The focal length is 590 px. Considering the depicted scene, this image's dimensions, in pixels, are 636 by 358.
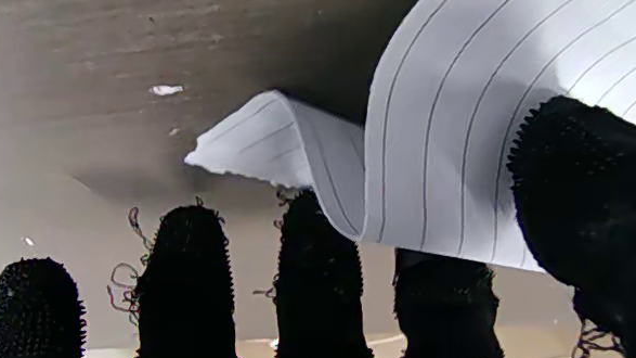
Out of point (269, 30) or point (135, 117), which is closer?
point (269, 30)

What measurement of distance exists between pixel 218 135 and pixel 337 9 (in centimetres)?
4.5

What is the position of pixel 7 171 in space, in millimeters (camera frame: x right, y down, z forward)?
(-70, -2, 135)

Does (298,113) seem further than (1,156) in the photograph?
No

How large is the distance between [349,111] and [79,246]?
0.13 m

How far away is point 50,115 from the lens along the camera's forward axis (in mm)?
110

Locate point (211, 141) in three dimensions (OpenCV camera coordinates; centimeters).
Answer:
(-2.2, -0.8, 12.2)

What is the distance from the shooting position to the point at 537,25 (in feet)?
0.27

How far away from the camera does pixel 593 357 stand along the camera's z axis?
0.51 m

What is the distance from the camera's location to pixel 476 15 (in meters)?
0.08

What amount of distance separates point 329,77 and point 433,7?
0.03 m

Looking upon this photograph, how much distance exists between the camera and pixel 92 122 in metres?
0.11

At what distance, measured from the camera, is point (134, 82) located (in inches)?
3.95

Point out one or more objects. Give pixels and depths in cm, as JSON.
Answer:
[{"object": "letter", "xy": [615, 17], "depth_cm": 8.3}]

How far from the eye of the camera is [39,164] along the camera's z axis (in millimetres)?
131

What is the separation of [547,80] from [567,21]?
11mm

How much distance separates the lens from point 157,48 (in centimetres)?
9.1
